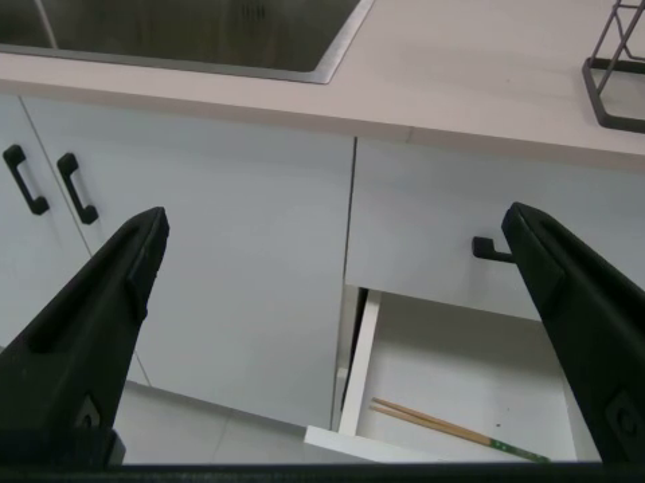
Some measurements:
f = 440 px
Prompt: For the spot at (x=366, y=448) and the spot at (x=22, y=109), whose distance to the camera is larger?
Response: spot at (x=22, y=109)

Prompt: For the spot at (x=75, y=332) and the spot at (x=136, y=234), whose distance to the camera is larger?
Response: spot at (x=136, y=234)

Prompt: For the spot at (x=18, y=216) and the spot at (x=579, y=373), whose distance to the camera is larger?
Response: spot at (x=18, y=216)

Prompt: How much distance separates the camera from the spot at (x=323, y=30)? Answer in cm.
Response: 78.1

Prompt: The spot at (x=18, y=216) to the spot at (x=22, y=109), how far? Answer in cm.
Response: 20.7

